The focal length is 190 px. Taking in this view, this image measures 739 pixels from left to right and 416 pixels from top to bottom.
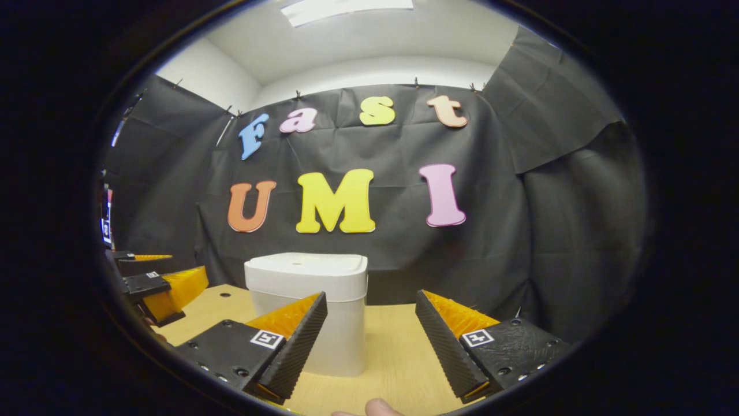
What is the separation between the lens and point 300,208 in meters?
0.817

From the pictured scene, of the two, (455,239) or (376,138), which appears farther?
(376,138)

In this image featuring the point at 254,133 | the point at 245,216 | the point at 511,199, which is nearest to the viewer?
the point at 511,199

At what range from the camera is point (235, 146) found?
0.907 metres

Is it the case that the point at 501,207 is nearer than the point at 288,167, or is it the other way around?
the point at 501,207

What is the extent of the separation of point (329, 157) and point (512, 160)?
3.065 feet

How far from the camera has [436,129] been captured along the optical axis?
797 mm

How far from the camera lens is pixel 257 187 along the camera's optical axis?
85.0 cm

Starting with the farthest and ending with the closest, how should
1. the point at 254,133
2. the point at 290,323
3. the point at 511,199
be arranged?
the point at 254,133, the point at 511,199, the point at 290,323

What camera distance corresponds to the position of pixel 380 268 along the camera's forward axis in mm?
729

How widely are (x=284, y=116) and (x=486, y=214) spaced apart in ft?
4.293

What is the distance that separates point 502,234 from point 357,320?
2.451 feet

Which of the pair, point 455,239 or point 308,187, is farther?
point 308,187

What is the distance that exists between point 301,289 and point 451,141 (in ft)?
2.941

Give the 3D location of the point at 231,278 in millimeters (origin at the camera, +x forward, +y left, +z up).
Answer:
(762, 810, -413)

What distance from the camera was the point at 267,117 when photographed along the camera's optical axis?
936 millimetres

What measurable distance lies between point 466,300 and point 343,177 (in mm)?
856

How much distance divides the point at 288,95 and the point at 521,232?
71.04 inches

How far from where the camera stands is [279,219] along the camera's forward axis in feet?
2.657

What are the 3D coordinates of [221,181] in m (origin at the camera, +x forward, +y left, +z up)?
(0.851, 0.953, 0.237)

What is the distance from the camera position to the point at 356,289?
9.47 inches

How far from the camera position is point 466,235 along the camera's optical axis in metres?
0.700

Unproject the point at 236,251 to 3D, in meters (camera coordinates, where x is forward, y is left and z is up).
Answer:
(0.780, 0.732, -0.226)
